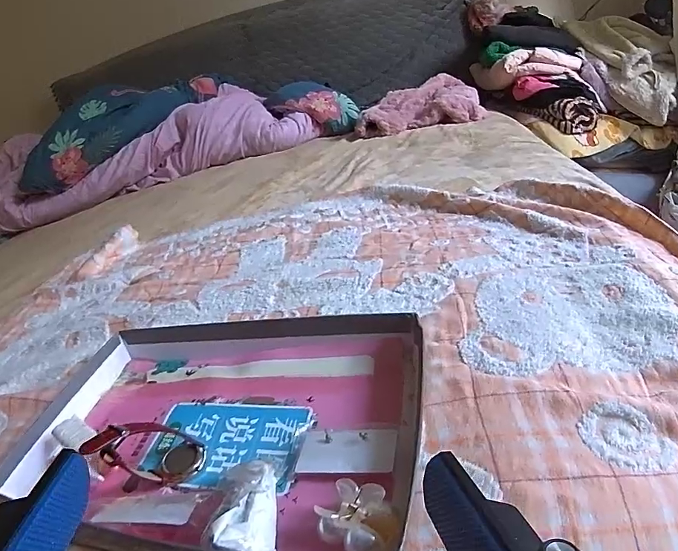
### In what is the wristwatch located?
In the shallow open box

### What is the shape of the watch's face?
The face of the watch is round.

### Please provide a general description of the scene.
The photograph shows a bed covered partly by a peach and white patterned blanket, with a shallow open box of small items in the foreground. Rumpled bedding lies towards the back of the bed, and a pile of folded fabrics is stacked at the right. Two dark blue gripper fingers are visible at the lower edge.

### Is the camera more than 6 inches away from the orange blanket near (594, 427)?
Yes.

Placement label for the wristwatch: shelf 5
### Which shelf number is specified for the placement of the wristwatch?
Shelf 5

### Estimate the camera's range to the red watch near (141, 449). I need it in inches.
12.3

